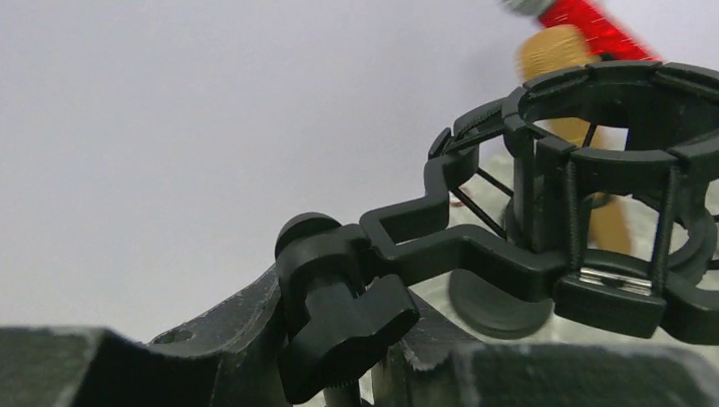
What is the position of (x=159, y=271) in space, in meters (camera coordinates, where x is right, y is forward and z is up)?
(-0.200, 0.430, -0.068)

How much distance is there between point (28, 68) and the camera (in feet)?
0.930

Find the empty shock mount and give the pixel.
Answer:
(634, 196)

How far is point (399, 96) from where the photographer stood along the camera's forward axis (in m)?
0.490

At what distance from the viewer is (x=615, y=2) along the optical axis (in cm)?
61.6

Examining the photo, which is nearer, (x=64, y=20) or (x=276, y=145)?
(x=64, y=20)

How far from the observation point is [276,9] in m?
0.358

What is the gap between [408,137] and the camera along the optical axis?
0.536 m

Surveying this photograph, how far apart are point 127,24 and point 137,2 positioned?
1.7 cm

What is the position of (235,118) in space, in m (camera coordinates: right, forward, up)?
(-0.112, 0.390, 0.076)

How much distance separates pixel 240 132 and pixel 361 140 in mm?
146

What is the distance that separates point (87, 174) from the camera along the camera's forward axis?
0.341m

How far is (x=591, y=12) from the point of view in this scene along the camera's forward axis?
35.8 centimetres

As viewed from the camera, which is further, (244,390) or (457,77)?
(457,77)

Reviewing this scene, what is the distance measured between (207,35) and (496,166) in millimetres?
445

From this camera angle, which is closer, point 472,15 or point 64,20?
point 64,20

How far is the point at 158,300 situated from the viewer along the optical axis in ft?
1.466

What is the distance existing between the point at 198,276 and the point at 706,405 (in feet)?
1.567
